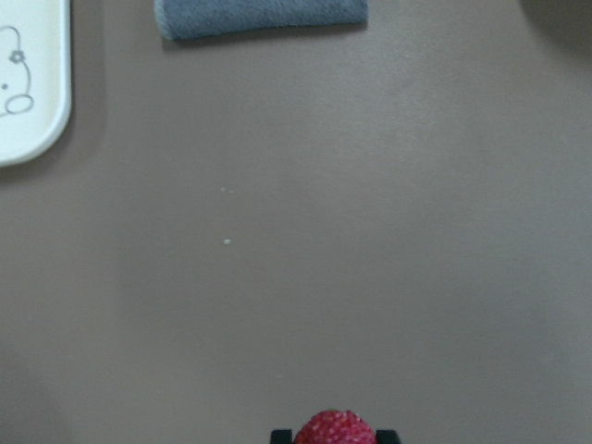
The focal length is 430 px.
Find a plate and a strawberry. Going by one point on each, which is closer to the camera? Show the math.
Plate: at (35, 90), depth ≈ 26.4 cm
Strawberry: at (329, 425), depth ≈ 13.2 cm
Depths: 13.2 < 26.4
Answer: strawberry
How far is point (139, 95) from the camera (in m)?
0.26
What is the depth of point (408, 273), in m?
0.21
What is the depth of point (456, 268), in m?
0.21
